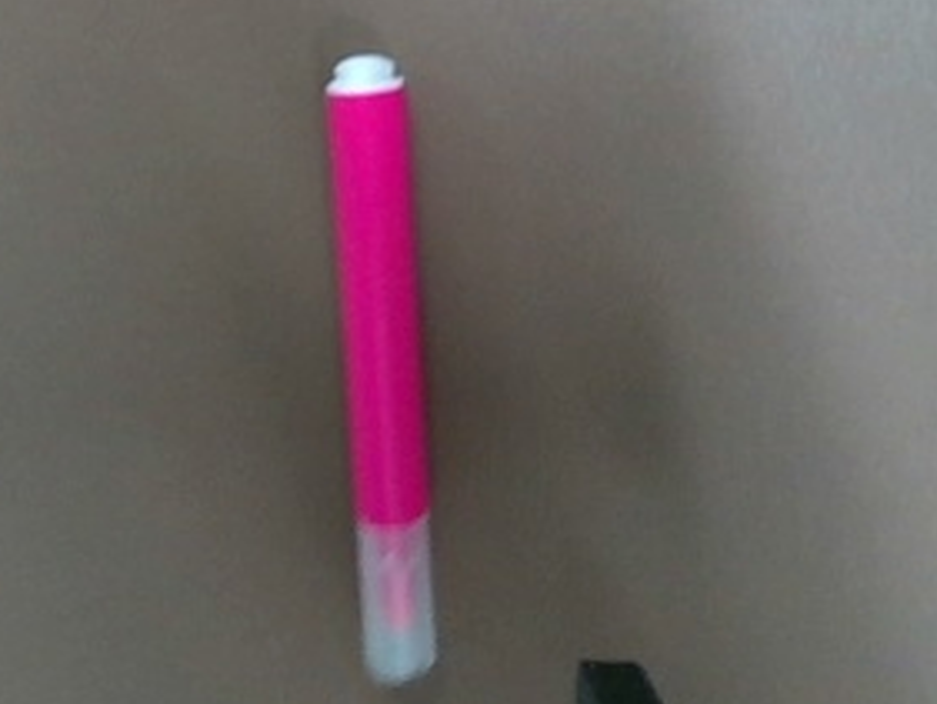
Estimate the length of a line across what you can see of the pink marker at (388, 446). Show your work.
Actual size ≈ 13.4 cm
Edge pixels: (363, 55), (404, 681)
Apparent size = √((404 − 363)² + (681 − 55)²) = 627 px
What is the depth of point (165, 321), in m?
0.28
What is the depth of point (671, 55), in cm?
24.1
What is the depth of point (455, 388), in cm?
26.6
